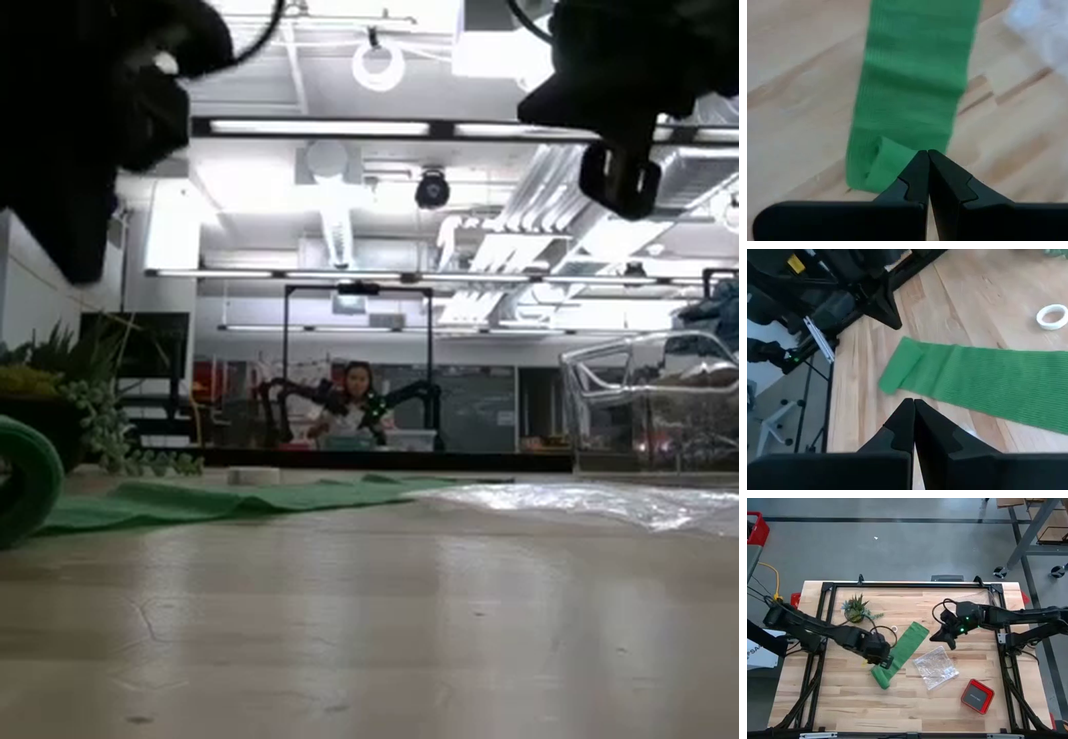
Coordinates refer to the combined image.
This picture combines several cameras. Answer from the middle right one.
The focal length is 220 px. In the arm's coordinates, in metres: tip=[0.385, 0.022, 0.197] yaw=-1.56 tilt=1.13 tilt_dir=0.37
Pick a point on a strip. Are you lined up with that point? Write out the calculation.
Strip: pixel (997, 386)
Spot straight below the gripper: (1014, 475)
Offset right in the picture ≈ 0.014 m (measured parallel to the ground, though from here the point appears left of the landing spot)
Offset up in the picture ≈ 0.114 m
Picture right, in the arm's axes = (cos(yaw), sin(yaw)) = (cos(-1.56), sin(-1.56)) = (0.011, -1.000)
Picture up, in the arm's axes = (-sin(yaw), cos(yaw)) = (1.000, 0.011)
Move = offset right · picture right + offset up · picture up = 0.014 · (0.011, -1.000) + 0.114 · (1.000, 0.011) = (0.114, -0.013) m
Target = tip + move = (0.385, 0.022) + (0.114, -0.013) = (0.499, 0.009) m
Length of the move = √(0.114² + (-0.013)²) = 0.115 m
Lined up (within 0.02 m)? 0.115 ≥ 0.02, so no
